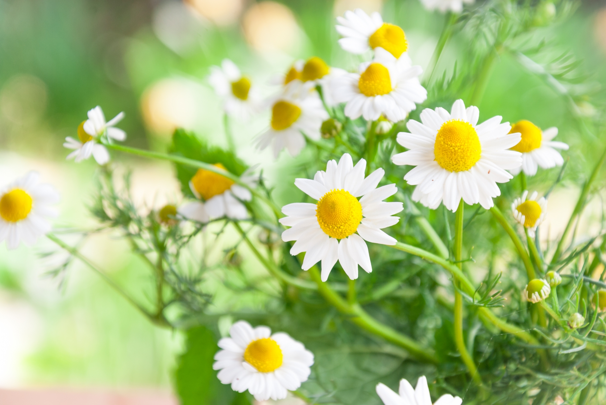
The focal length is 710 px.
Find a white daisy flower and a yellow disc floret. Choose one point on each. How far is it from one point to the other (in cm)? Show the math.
White daisy flower: at (457, 157), depth ≈ 12.3 cm
Yellow disc floret: at (457, 146), depth ≈ 12.3 cm
Offset across the image ≈ 0.2 cm
Depth offset = 12.3 − 12.3 = 0.0 cm
Total distance = √(offset across the image² + depth offset²) = √(0.2² + 0.0²) = 0.2 cm
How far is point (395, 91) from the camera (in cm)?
13.9
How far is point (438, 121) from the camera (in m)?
0.127
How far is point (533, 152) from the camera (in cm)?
14.2
